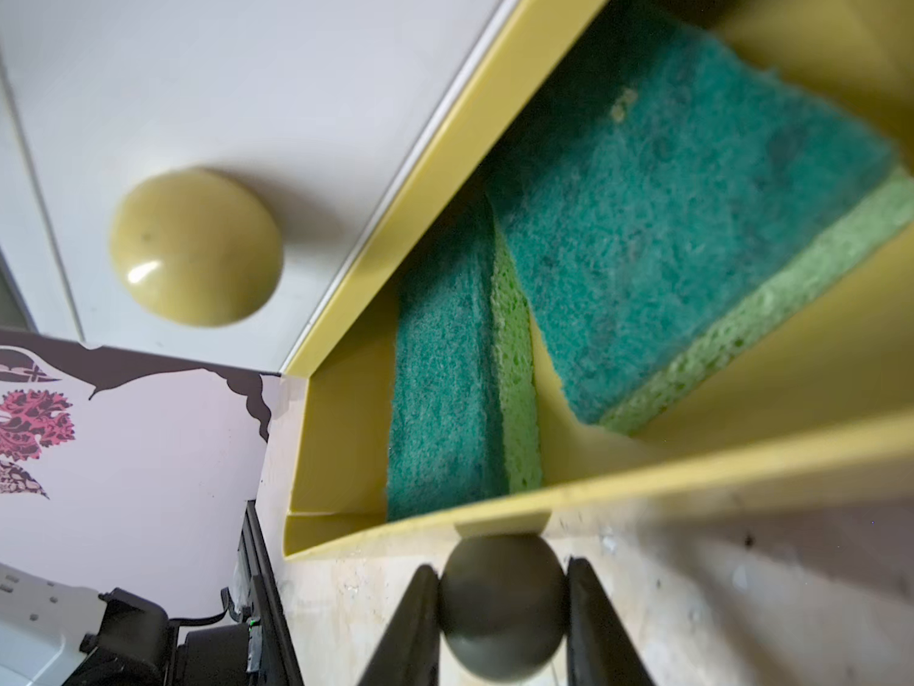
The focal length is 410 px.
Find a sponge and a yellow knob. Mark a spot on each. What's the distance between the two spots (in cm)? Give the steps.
Sponge: pixel (691, 194), depth ≈ 7.6 cm
Yellow knob: pixel (196, 245), depth ≈ 7.2 cm
Gap in the image plane ≈ 9.0 cm
Depth gap = 7.6 - 7.2 = 0.4 cm
Distance = √(gap in the image plane² + depth gap²) = √(9.0² + 0.4²) = 9.0 cm
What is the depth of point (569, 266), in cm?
10.1
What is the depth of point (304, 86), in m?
0.071
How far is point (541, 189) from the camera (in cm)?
11.6
